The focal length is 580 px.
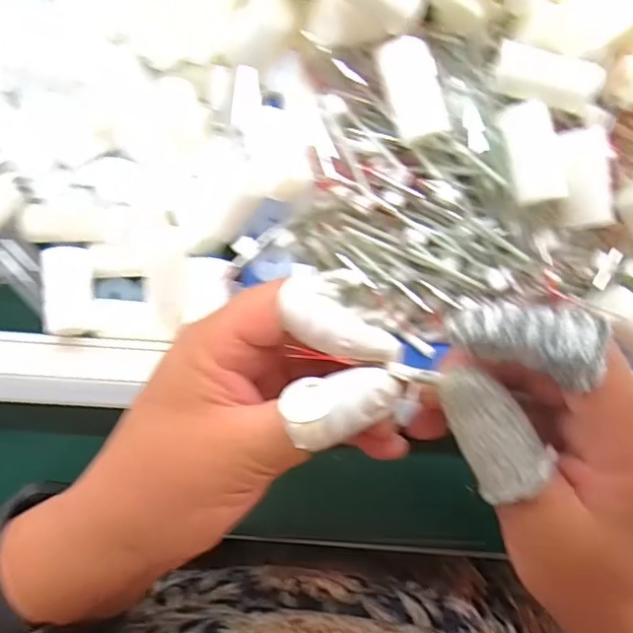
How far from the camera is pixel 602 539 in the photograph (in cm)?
19.7

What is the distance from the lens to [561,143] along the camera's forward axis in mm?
247

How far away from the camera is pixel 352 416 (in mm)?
207

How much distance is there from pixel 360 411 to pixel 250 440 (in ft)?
0.131

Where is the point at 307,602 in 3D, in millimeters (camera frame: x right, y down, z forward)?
(-5, 150, 304)

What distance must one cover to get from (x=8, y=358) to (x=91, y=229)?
0.136 metres

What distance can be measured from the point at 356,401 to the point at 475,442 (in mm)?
44

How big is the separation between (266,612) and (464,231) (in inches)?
7.60

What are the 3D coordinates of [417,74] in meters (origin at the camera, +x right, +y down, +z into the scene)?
(0.044, -0.105, 0.251)

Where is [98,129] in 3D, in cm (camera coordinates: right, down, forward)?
(-10.7, -9.2, 28.4)

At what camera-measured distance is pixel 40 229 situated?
29.0 cm

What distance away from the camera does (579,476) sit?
0.202m

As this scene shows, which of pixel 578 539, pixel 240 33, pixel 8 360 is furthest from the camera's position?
pixel 8 360

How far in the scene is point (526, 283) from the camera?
273 mm

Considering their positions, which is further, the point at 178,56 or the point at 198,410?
the point at 178,56

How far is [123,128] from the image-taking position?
0.945 ft

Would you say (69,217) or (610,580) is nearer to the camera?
(610,580)

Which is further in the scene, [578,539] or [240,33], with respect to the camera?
[240,33]

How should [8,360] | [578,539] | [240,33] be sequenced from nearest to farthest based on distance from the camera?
[578,539] → [240,33] → [8,360]

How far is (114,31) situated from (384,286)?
0.178 m

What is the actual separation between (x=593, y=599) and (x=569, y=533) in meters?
0.028

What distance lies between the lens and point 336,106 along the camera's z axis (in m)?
0.267

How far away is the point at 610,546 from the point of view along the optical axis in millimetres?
197
